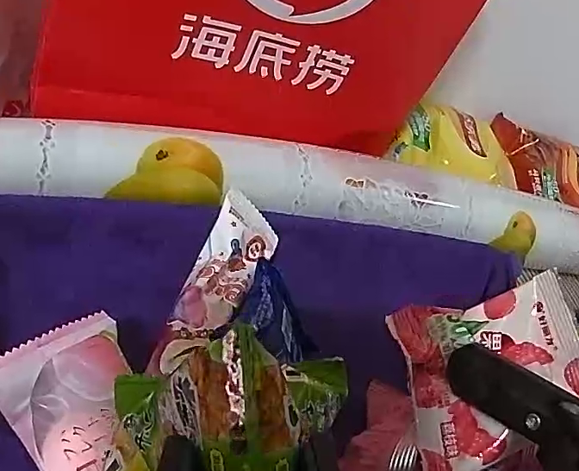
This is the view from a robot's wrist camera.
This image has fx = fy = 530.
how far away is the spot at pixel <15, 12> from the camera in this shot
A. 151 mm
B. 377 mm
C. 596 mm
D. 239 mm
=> D
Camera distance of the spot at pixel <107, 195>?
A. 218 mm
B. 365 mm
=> A
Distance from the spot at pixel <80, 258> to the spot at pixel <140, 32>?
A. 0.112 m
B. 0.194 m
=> A
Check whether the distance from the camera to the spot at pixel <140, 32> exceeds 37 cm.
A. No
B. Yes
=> A
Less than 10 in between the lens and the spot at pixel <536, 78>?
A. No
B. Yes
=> A
